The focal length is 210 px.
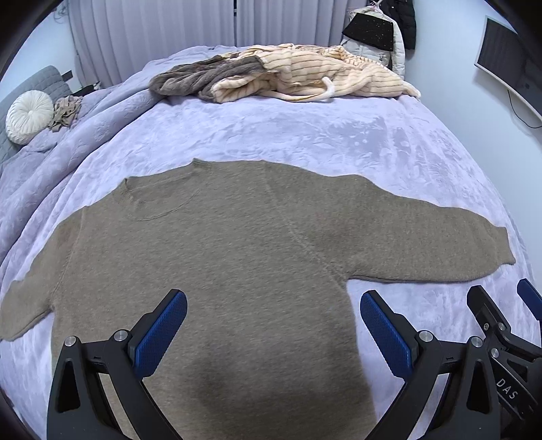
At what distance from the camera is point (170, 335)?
82mm

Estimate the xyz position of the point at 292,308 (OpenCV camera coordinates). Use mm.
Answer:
(19, 75, 191)

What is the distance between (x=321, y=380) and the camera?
0.151 meters

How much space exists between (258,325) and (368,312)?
0.393 ft

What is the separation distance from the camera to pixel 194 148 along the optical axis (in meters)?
0.326

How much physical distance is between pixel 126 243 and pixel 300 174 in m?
0.260

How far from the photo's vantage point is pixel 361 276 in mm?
208

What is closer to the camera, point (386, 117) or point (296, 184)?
point (296, 184)

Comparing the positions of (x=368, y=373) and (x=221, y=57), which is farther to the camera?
(x=221, y=57)

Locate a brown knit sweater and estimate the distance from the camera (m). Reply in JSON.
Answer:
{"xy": [220, 257], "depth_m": 0.224}

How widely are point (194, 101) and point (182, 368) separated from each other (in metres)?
0.570

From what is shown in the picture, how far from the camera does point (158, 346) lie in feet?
0.227

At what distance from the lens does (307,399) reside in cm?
14.1

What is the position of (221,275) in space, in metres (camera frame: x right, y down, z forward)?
(-0.055, 0.048, 0.213)

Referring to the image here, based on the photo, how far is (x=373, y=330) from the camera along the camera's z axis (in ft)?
0.284

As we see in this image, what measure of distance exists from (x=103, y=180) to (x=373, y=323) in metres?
0.452

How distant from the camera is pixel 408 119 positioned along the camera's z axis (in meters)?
0.397

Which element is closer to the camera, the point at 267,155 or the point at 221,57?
the point at 267,155

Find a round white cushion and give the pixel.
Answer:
(28,116)
